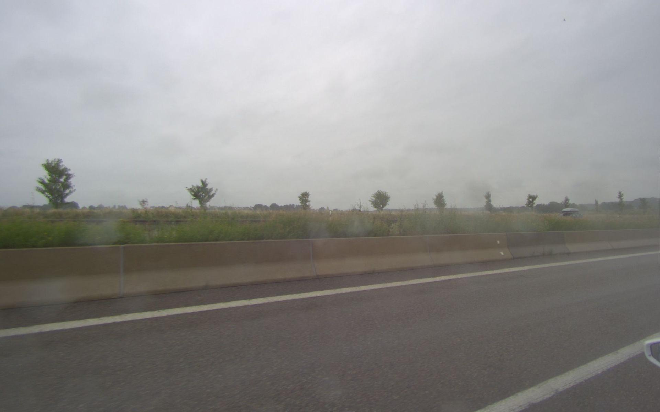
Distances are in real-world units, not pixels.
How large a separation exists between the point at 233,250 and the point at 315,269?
5.85 feet

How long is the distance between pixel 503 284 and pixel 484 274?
1.43 metres

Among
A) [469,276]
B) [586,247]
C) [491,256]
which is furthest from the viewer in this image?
[586,247]

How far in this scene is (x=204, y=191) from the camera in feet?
98.3

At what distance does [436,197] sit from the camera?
45380mm

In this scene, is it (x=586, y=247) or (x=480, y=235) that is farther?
(x=586, y=247)

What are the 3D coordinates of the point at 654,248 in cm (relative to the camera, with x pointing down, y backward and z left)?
(156, -1380, -1314)

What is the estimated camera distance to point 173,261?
599 cm

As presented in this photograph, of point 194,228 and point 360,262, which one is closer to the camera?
point 194,228

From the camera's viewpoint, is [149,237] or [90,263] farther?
[149,237]

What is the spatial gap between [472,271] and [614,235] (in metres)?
11.3

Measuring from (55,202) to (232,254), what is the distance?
26349mm

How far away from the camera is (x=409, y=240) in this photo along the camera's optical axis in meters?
8.81

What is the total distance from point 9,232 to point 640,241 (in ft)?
72.4

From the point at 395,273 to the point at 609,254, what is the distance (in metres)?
9.02

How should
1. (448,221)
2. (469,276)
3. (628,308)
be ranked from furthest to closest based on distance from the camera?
(448,221), (469,276), (628,308)

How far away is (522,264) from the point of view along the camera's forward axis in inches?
365

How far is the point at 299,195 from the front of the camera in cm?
3566

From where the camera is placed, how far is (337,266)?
297 inches

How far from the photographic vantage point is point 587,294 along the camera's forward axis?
6.10 m

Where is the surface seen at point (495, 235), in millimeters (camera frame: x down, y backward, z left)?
(818, -10640, -5119)

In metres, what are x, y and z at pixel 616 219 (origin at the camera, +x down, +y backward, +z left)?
(0.51, -16.73, -14.05)

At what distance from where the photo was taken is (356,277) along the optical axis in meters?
7.44
